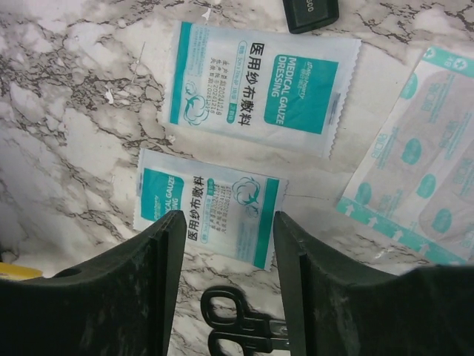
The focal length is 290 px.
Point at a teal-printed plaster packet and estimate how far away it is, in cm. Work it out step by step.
Position in the image: (272, 89)
Edges: (246, 139), (268, 33)
Size in pixels = sqrt((268 - 246)^2 + (139 - 33)^2) = 108 px
Physical size ≈ 5.7 cm
Depth = focal length * physical size / size in pixels = 290 * 5.7 / 108 = 15.3 cm
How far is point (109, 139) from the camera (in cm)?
20.3
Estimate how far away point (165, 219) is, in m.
0.129
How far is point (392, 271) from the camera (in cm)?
15.4
